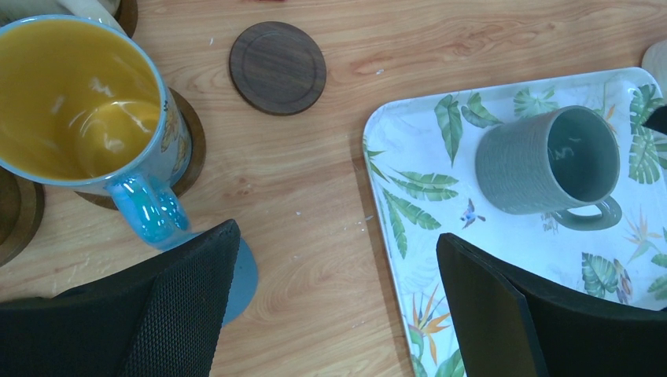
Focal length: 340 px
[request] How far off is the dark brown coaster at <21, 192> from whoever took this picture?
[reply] Approximately 24.6cm
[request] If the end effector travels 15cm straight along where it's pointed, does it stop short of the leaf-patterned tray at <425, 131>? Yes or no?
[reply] Yes
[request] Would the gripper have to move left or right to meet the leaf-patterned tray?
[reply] Right
